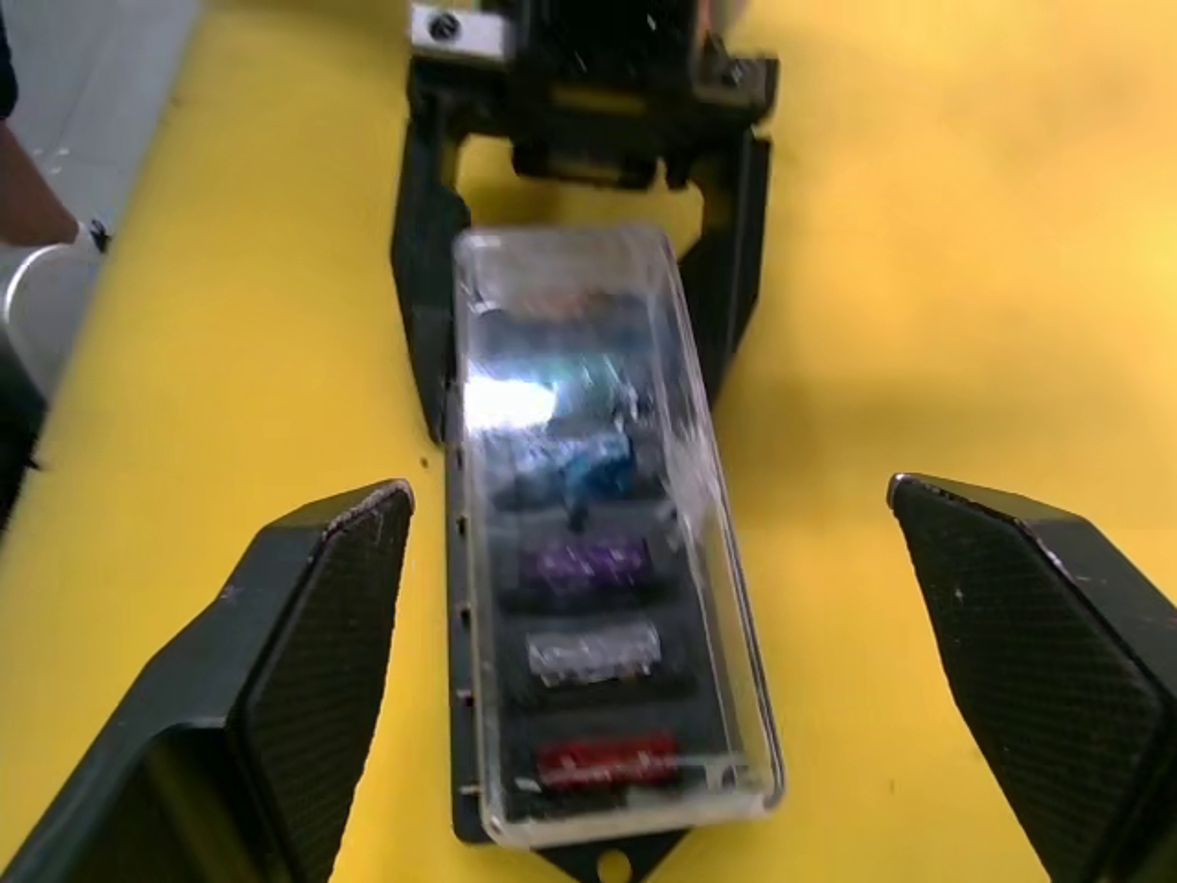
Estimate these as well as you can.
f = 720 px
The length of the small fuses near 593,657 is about 2.1 centimetres.
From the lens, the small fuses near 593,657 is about 11.6 centimetres away.
